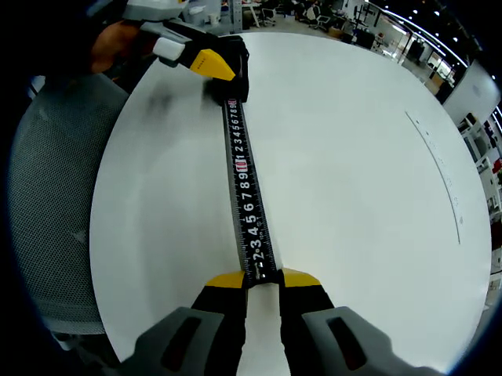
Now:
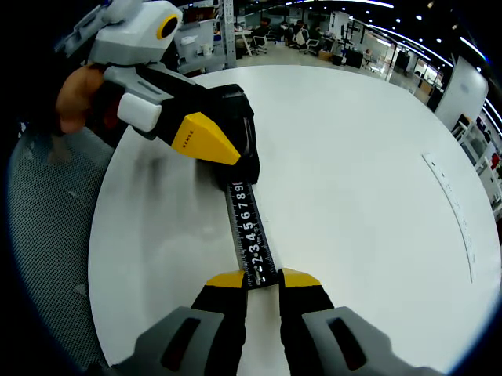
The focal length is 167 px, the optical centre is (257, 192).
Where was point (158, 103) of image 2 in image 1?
[182, 43]
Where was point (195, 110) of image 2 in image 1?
[207, 47]
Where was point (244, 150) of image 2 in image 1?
[238, 73]
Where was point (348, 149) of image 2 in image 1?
[329, 93]
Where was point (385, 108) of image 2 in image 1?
[377, 75]
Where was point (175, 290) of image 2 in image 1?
[172, 179]
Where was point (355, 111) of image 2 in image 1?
[344, 71]
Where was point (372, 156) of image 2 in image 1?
[351, 101]
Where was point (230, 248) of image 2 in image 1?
[222, 145]
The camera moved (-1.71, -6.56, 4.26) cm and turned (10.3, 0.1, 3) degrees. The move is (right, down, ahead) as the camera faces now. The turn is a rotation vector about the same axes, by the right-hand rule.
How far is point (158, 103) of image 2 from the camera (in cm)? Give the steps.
In image 1: (182, 43)
Lens distortion: too large to triangulate
Depth by eye: about 9.2 cm
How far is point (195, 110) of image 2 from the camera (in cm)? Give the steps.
In image 1: (207, 47)
Lens distortion: too large to triangulate
Depth by eye: about 10.8 cm
